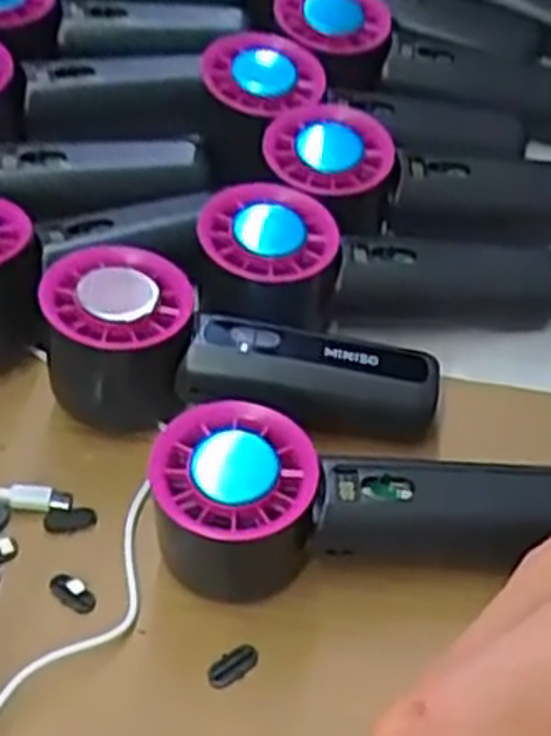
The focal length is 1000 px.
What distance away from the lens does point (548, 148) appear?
519 mm

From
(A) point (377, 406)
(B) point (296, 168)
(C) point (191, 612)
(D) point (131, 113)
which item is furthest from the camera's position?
(D) point (131, 113)

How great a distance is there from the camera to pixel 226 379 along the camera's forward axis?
40.4cm

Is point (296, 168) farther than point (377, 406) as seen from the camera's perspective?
Yes

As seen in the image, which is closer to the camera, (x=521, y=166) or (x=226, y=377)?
(x=226, y=377)

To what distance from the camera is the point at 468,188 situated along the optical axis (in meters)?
0.47

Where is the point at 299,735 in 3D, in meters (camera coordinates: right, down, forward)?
(0.009, 0.135, 0.354)

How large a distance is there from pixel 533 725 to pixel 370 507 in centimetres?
21.7

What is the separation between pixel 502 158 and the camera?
1.565 feet

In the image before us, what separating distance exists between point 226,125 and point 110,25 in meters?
0.10

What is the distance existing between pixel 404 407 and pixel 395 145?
0.13 metres

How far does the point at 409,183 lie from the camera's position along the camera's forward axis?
46.5cm

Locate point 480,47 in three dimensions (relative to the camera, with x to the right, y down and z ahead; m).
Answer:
(0.109, -0.166, 0.545)

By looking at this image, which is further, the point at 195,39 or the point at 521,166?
the point at 195,39

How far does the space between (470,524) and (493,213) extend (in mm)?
180

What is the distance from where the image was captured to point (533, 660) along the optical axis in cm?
13.4

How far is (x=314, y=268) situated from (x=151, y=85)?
0.17 meters

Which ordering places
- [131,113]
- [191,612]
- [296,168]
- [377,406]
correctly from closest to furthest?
[191,612], [377,406], [296,168], [131,113]

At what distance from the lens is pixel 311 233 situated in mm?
424

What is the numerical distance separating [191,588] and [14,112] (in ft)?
0.85

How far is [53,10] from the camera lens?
531mm

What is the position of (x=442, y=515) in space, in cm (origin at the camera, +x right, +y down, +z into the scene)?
(6.0, 5.3, 35.2)

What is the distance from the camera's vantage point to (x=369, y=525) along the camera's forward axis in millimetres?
353
